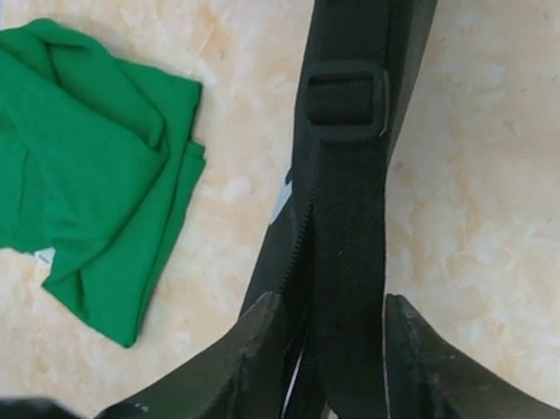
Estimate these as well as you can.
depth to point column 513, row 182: 29.8 cm.
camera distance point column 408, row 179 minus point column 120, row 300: -10.7 cm.
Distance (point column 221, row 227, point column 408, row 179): 14.7 cm.
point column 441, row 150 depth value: 32.1 cm.
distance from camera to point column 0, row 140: 52.1 cm.
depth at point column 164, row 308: 43.9 cm.
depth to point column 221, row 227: 40.8 cm.
